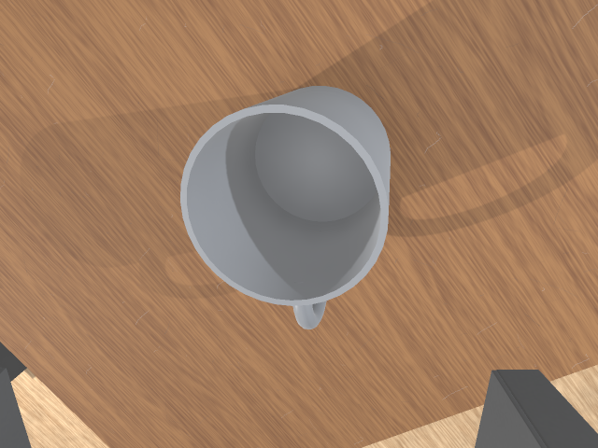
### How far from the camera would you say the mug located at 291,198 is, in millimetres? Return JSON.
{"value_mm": 272}

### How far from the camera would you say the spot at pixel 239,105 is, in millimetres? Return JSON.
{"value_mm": 259}

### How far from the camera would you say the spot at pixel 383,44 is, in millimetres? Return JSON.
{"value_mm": 228}

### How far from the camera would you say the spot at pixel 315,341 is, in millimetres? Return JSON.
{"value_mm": 318}

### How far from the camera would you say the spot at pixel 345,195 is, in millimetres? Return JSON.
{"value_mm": 263}

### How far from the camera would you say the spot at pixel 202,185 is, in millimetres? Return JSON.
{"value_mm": 191}

